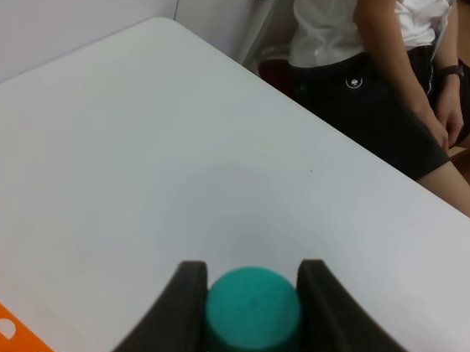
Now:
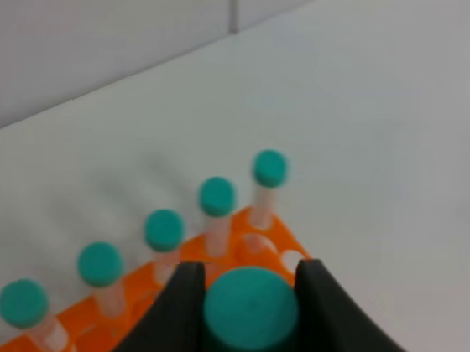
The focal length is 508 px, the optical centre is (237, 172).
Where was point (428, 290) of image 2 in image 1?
hidden
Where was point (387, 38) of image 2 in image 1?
[127, 92]
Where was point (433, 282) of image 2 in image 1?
hidden
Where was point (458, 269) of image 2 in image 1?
hidden
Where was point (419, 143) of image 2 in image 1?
[159, 185]
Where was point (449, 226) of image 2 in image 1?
[187, 255]
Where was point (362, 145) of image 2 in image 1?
[108, 192]
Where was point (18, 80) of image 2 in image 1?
out of view
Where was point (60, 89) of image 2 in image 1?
out of view
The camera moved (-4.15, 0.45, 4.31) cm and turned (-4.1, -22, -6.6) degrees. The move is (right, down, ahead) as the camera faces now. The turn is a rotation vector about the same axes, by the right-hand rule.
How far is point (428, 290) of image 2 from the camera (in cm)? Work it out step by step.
Match in image 1: hidden, so can't triangulate
Estimated depth: about 36.7 cm
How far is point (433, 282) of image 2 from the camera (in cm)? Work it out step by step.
Match in image 1: hidden, so can't triangulate
Estimated depth: about 37.0 cm
